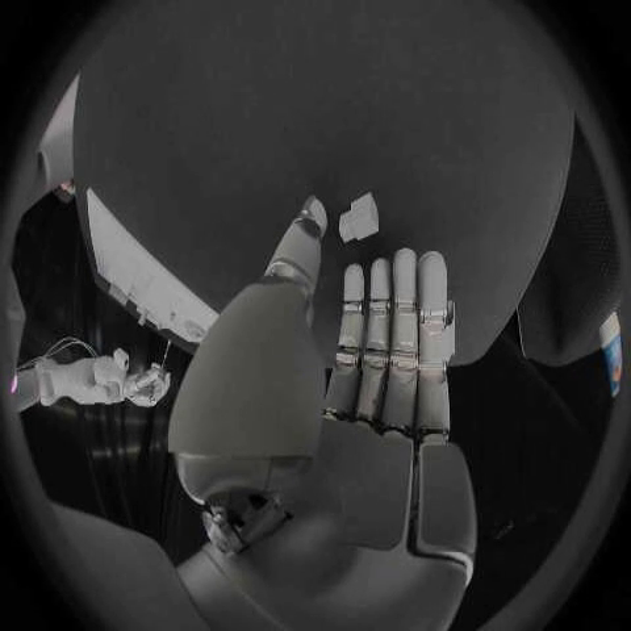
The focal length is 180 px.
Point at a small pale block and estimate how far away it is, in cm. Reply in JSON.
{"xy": [358, 217], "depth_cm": 11.0}
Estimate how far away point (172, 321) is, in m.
0.407
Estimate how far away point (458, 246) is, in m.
0.124
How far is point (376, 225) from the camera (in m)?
0.110
